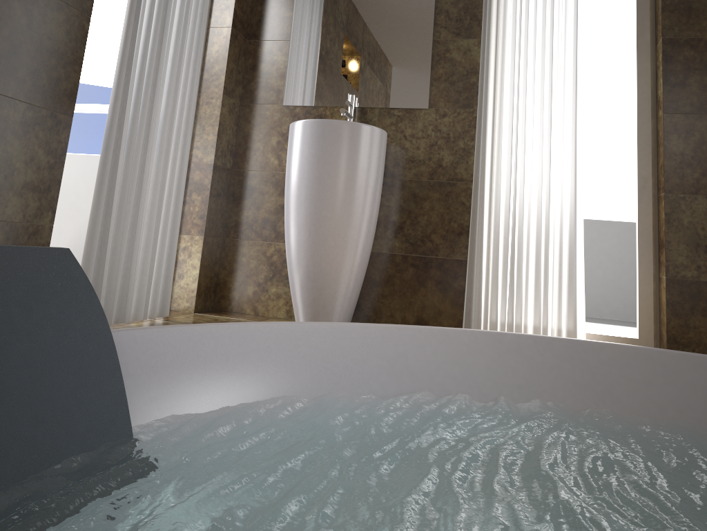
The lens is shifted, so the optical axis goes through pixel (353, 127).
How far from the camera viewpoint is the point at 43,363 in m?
0.76

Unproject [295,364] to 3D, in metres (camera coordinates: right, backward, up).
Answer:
(-0.11, -1.16, -0.46)

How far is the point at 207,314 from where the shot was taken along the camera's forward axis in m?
2.82

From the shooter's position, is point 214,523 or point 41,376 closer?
point 214,523

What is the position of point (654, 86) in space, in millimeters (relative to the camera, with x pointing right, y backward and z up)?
(1422, -2815, 198)

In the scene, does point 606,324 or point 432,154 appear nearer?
point 432,154

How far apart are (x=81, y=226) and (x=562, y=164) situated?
2319 millimetres

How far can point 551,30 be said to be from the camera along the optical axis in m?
2.83

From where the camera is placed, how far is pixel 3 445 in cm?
66

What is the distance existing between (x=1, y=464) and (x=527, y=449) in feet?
2.42

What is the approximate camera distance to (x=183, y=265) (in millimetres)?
2876

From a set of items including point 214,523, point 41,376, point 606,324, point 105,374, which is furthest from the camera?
point 606,324

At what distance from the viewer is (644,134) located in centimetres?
276

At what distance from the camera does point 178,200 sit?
2539 mm

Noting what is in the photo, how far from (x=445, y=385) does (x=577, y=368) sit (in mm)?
299

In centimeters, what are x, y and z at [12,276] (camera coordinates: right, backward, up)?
(-45, -79, -20)

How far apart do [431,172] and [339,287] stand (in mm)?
722

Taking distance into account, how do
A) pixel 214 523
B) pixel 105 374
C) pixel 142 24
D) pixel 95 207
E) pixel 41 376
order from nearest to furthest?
pixel 214 523
pixel 41 376
pixel 105 374
pixel 95 207
pixel 142 24

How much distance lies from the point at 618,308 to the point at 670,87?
2821mm

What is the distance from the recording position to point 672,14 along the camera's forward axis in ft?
9.00

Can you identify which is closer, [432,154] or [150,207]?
[150,207]

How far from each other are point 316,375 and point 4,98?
4.07 ft

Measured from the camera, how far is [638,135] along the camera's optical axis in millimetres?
2770
